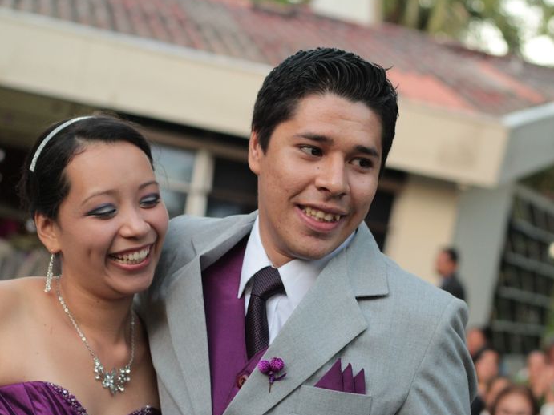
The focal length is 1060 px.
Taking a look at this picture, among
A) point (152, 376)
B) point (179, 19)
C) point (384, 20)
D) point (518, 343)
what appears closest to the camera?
point (152, 376)

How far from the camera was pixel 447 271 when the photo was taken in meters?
9.51

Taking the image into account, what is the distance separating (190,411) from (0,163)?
14.1 metres

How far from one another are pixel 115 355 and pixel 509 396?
4.44m

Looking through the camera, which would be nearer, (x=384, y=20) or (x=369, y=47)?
(x=369, y=47)

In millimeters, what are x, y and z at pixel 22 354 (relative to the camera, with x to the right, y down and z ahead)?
(-738, 427, 3071)

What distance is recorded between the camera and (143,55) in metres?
10.1

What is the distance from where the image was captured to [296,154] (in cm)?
285

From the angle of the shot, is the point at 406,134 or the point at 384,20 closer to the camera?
the point at 406,134

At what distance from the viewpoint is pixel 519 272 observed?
1401 cm

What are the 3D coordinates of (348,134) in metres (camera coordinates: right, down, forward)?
(0.19, -0.19, 2.78)

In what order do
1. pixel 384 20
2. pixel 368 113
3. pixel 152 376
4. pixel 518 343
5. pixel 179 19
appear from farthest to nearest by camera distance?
pixel 384 20 > pixel 518 343 > pixel 179 19 > pixel 152 376 > pixel 368 113

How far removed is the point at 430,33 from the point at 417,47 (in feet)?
32.7

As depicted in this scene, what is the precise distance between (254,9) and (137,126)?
10.9m

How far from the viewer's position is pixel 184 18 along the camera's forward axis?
12.1 m

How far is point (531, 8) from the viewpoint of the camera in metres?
26.0

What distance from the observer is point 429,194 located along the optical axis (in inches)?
434

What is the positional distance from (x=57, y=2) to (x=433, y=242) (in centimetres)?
466

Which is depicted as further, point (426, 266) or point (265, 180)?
point (426, 266)

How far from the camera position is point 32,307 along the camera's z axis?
126 inches

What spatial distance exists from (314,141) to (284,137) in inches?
4.3

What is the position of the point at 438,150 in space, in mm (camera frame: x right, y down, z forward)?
(1563, -556, 10379)

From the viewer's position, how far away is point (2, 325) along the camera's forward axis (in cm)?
304
